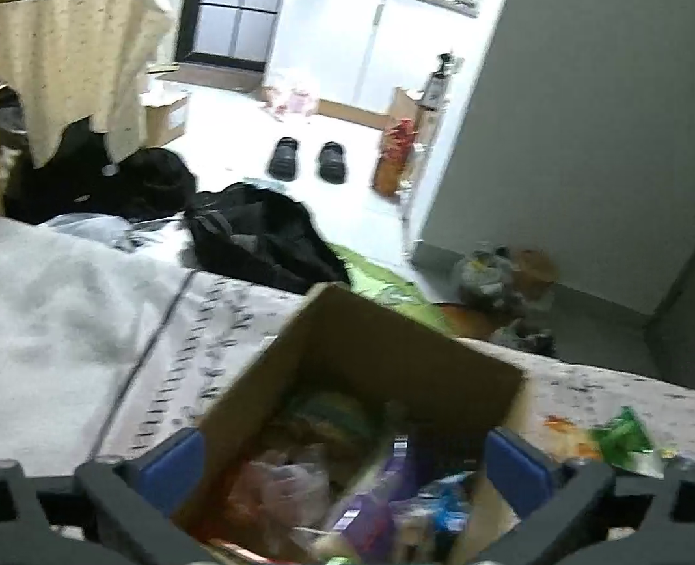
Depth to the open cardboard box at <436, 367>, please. Roughly 0.316 m.
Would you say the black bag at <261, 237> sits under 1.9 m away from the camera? Yes.
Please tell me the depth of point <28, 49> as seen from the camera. 0.767 m.
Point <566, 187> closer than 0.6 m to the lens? No.
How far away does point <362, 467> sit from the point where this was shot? Estimated at 0.290 m.
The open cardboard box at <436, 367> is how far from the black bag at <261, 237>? About 0.707 m, straight-line.
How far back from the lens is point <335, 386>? Close to 0.342 m.
